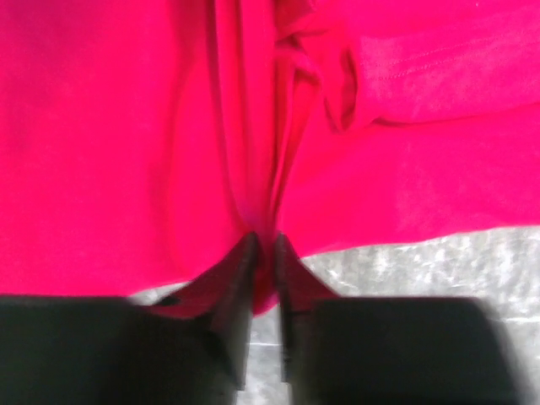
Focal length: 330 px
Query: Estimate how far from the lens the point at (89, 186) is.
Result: 178 millimetres
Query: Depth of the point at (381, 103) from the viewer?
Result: 163 millimetres
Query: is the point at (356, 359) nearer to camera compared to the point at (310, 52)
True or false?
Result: True
